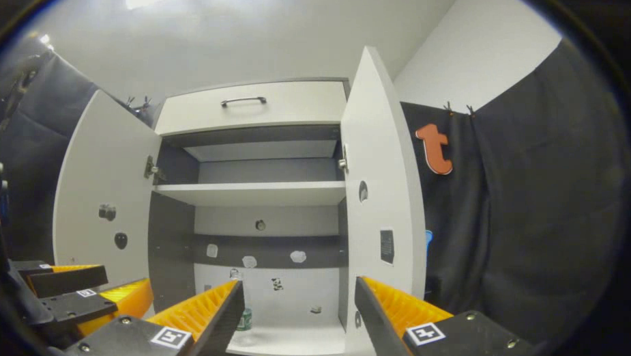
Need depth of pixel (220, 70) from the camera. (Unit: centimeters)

181.9

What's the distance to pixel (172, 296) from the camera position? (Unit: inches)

16.2

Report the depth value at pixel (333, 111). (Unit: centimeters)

48.7

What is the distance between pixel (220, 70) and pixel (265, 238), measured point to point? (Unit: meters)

2.043

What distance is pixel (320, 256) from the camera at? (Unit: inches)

25.9

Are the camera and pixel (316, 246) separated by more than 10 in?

Yep

